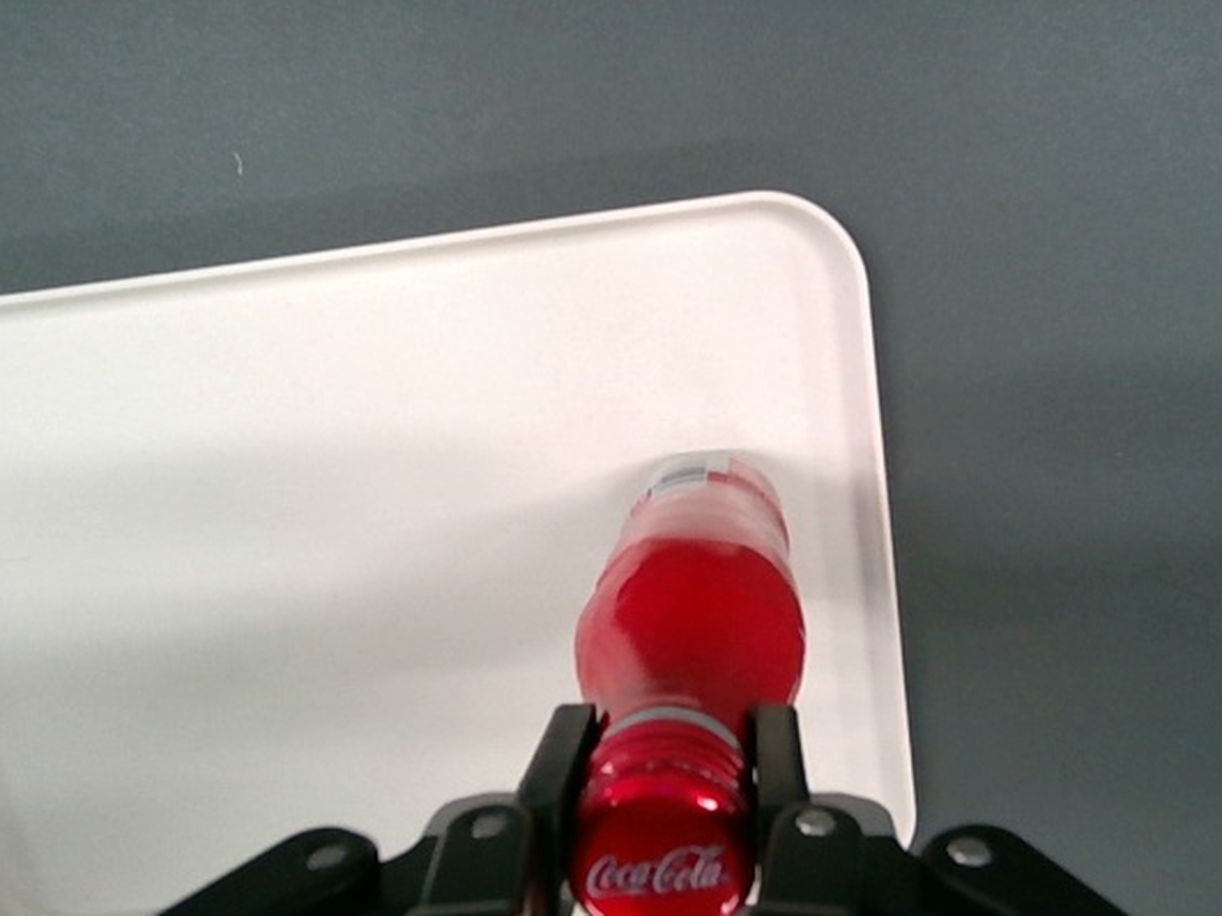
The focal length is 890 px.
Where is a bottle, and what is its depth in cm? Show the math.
Pixel: (691, 634)
Endpoints: (586, 697), (791, 701)
Size in pixels = √((791 − 586)² + (701 − 697)²) = 205 px
Actual size ≈ 3.7 cm
Depth = focal length × actual size / size in pixels = 890 × 3.7 / 205 = 16.1 cm
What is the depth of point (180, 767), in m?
0.34
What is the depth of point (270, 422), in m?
0.30
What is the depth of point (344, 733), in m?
0.33
